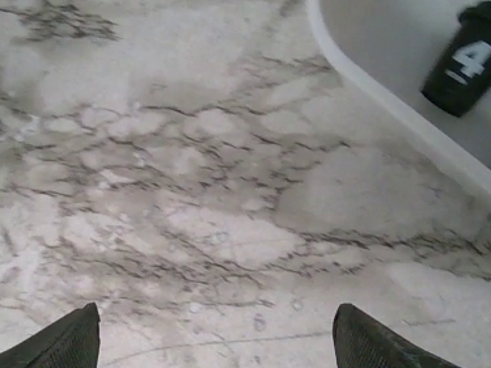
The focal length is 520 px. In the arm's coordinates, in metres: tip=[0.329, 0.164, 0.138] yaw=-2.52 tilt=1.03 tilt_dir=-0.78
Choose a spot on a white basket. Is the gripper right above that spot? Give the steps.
White basket: at (385, 1)
Where the gripper would land: (277, 323)
Offset right in the picture ≈ 0.061 m
Offset up in the picture ≈ 0.161 m
Picture right, in the arm's axes = (cos(yaw), sin(yaw)) = (cos(-2.52), sin(-2.52)) = (-0.813, -0.582)
Picture up, in the arm's axes = (-sin(yaw), cos(yaw)) = (0.582, -0.813)
Move = offset right × picture right + offset up × picture up = 0.061 × (-0.813, -0.582) + 0.161 × (0.582, -0.813) = (0.044, -0.166) m
Goal = tip + move = (0.329, 0.164) + (0.044, -0.166) = (0.373, -0.002) m
Length of the move = √(0.044² + (-0.166)²) = 0.172 m
Lined up (within 0.02 m)? 0.172 ≥ 0.02, so no
